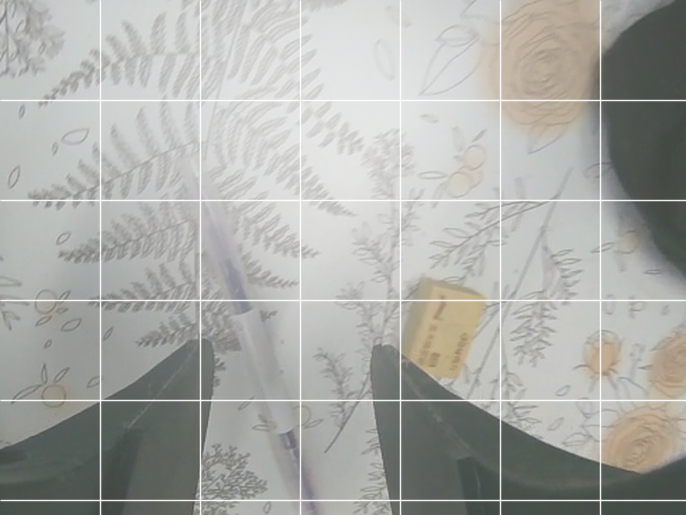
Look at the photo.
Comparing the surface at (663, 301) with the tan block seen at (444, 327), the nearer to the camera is the tan block seen at (444, 327).
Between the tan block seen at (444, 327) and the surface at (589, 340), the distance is 3 inches.
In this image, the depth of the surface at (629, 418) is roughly 10 inches.
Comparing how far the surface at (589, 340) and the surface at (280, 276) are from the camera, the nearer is the surface at (280, 276).
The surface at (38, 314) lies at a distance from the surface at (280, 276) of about 3 inches.
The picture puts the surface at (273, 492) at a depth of 8 inches.
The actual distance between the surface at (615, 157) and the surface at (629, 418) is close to 5 inches.
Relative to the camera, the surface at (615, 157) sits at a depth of 8 inches.
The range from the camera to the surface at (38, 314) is 7 inches.
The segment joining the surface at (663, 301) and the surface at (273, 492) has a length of 7 inches.
